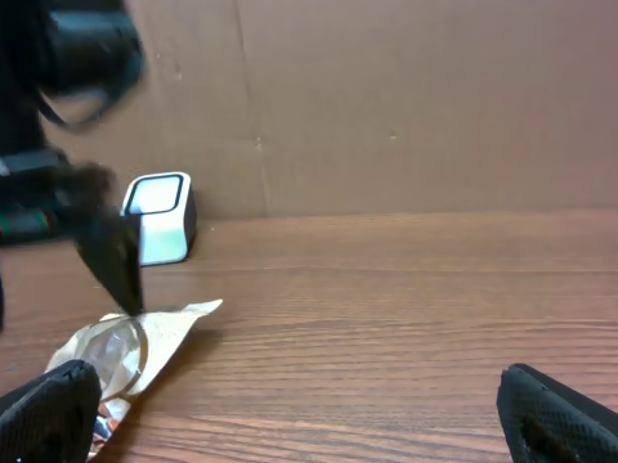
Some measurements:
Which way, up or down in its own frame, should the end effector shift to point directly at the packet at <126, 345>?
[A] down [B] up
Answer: [A] down
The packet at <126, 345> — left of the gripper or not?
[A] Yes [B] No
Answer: [A] Yes
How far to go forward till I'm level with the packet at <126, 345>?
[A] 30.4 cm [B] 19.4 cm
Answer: [B] 19.4 cm
